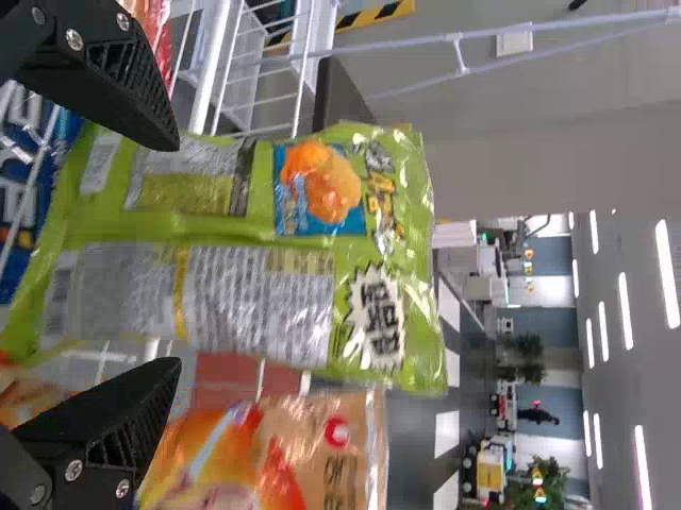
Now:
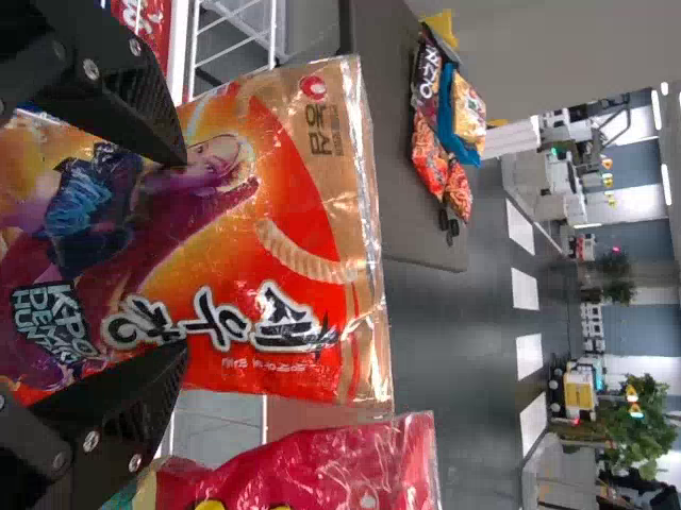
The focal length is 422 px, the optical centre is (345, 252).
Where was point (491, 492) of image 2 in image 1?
out of view
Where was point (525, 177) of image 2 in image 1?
[458, 261]
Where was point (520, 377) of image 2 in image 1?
[437, 455]
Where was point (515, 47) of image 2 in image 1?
[464, 163]
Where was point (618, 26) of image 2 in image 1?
[550, 163]
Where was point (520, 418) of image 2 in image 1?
[434, 497]
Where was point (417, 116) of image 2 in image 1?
hidden
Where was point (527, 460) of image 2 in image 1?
out of view
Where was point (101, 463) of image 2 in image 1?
on the gripper
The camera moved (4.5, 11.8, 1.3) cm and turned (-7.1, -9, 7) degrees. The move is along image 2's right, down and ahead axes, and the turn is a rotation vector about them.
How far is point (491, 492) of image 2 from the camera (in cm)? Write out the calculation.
In image 1: out of view, so can't triangulate
Depth by eye ~ 389.3 cm
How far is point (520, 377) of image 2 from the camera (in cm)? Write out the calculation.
In image 1: (437, 455)
Lens distortion: small
With the camera's turn undone = (437, 455) rotated by (7.1, 9, -7) degrees = (524, 386)
Parallax in y = 386 - 377 = 9 px, too small to triangulate
Depth by eye ~ 502.3 cm
